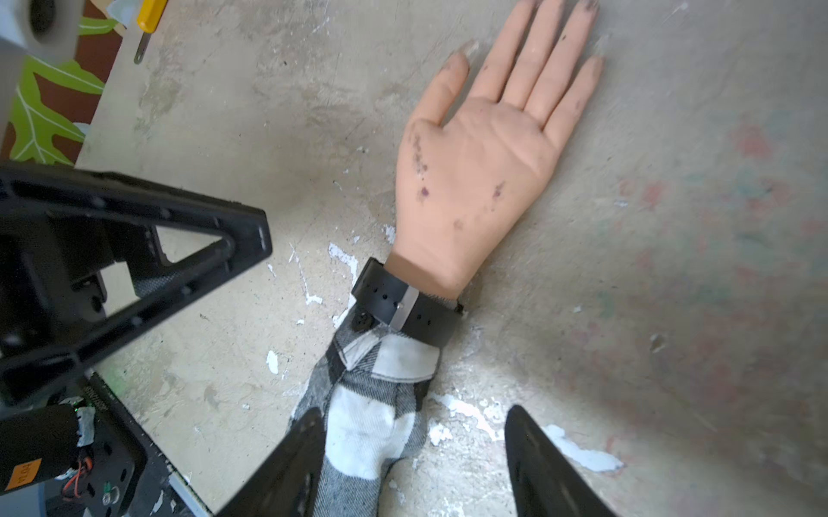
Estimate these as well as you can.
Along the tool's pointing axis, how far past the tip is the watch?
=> Approximately 52 mm
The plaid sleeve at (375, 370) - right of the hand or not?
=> No
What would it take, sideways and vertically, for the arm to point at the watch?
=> Left by 2 mm, up by 4 mm
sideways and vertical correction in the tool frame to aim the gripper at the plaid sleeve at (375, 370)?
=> Left by 19 mm, down by 23 mm
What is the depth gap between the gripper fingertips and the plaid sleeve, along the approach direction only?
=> Approximately 42 mm
